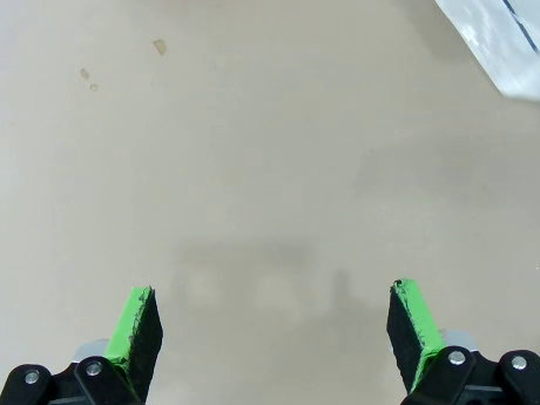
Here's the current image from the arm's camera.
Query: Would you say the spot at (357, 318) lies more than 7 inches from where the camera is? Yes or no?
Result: yes
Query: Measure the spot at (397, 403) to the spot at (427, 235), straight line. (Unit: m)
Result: 0.107 meters
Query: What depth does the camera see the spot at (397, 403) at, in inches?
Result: 9.3 inches
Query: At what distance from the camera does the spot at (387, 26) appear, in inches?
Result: 9.9 inches
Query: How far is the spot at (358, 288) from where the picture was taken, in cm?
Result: 24.5 centimeters
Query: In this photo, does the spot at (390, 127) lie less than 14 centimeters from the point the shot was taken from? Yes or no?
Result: no
